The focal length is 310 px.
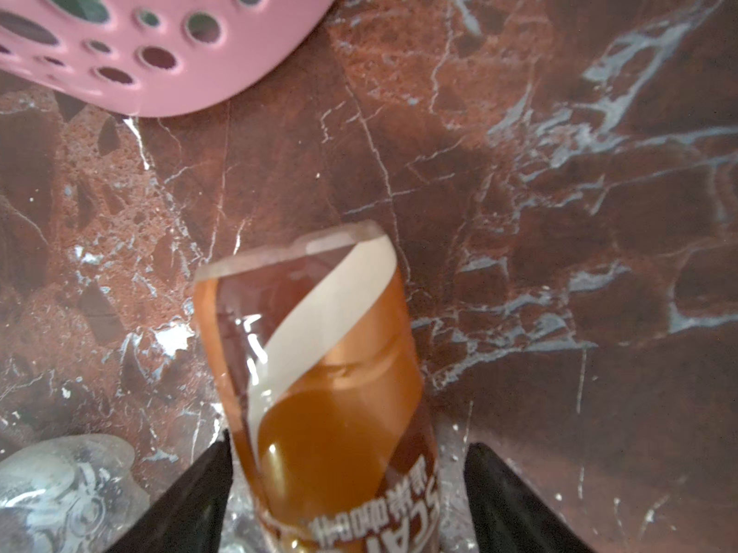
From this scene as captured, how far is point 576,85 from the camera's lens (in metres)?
0.11

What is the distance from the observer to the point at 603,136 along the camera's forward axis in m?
0.11

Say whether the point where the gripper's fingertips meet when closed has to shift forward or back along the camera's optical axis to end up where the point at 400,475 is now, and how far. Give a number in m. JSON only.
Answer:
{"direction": "back", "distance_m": 0.020}

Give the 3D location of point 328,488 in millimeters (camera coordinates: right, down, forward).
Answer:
(-9, 44, 68)

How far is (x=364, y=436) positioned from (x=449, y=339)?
0.06 m

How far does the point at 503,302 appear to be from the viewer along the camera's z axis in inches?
4.64

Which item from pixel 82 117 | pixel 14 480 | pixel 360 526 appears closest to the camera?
pixel 360 526

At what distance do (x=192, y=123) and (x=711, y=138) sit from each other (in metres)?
0.19

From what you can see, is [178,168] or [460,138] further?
[178,168]

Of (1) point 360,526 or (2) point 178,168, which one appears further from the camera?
(2) point 178,168

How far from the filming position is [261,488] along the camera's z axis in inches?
2.82

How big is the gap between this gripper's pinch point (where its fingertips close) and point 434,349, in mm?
51

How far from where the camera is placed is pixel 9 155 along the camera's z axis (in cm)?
15.7

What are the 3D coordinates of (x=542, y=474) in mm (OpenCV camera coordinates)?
(62, 67, 117)

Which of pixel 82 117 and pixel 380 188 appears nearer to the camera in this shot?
pixel 380 188

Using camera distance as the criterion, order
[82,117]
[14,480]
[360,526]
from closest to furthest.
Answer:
1. [360,526]
2. [14,480]
3. [82,117]

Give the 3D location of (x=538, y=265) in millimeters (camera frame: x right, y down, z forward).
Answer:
(59, -4, 116)

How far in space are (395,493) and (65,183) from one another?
0.20 meters

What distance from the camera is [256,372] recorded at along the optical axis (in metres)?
0.07

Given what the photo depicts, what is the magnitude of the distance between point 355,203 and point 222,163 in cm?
6.4

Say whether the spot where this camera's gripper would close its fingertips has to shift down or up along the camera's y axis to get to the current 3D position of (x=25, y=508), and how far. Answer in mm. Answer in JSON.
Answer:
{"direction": "down", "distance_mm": 26}

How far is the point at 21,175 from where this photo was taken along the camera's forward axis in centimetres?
15.6

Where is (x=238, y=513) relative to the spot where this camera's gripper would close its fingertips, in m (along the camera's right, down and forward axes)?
(-0.052, 0.051, 0.045)

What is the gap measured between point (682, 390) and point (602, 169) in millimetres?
72

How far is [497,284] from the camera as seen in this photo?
0.12 meters

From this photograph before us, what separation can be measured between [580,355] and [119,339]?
0.663ft

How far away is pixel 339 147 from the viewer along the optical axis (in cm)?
12.6
